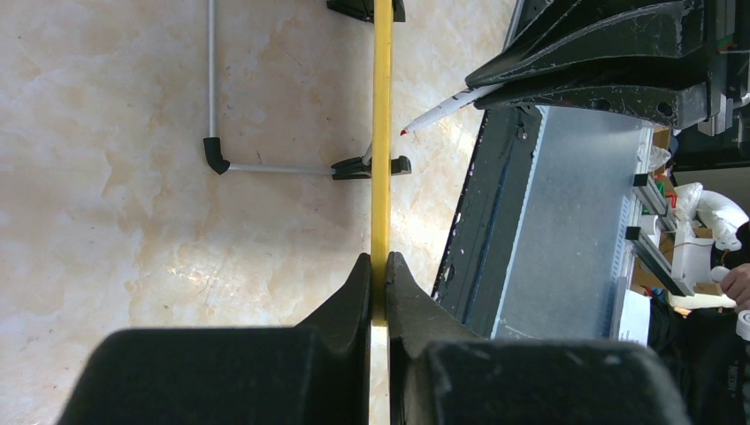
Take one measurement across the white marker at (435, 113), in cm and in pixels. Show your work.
True size ≈ 6.4 cm
Endpoints: (402, 131), (488, 86)
Apparent size = √((488 − 402)² + (131 − 86)²) = 97 px
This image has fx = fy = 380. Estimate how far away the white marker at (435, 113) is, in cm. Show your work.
Depth = focal length × true size ÷ apparent size = 380 × 6.4 ÷ 97 = 25.1 cm
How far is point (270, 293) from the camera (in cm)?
29.5
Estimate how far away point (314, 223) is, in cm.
32.0
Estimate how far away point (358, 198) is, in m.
0.350
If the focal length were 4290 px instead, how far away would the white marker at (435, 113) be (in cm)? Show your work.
Depth = focal length × true size ÷ apparent size = 4290 × 6.4 ÷ 97 = 283.1 cm
